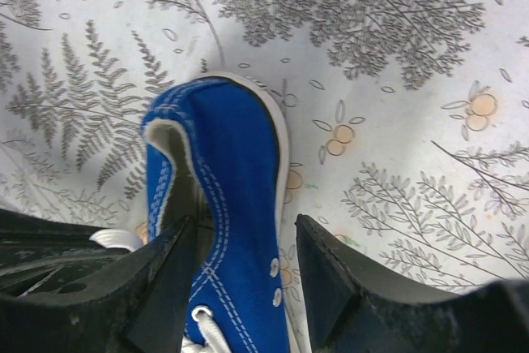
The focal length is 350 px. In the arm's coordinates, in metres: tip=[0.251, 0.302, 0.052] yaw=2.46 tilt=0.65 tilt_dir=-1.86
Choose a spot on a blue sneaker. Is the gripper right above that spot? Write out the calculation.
Blue sneaker: at (214, 130)
Spot straight below the gripper: (245, 222)
Offset right in the picture ≈ -0.006 m
Offset up in the picture ≈ 0.041 m
Picture right, in the arm's axes = (cos(yaw), sin(yaw)) = (cos(2.46), sin(2.46)) = (-0.777, 0.630)
Picture up, in the arm's axes = (-sin(yaw), cos(yaw)) = (-0.630, -0.777)
Move = offset right · picture right + offset up · picture up = -0.006 · (-0.777, 0.630) + 0.041 · (-0.630, -0.777) = (-0.021, -0.036) m
New position = tip + move = (0.251, 0.302) + (-0.021, -0.036) = (0.230, 0.266) m
Distance to move = √((-0.021)² + (-0.036)²) = 0.042 m
Lined up (within 0.02 m)? 0.042 ≥ 0.02, so no
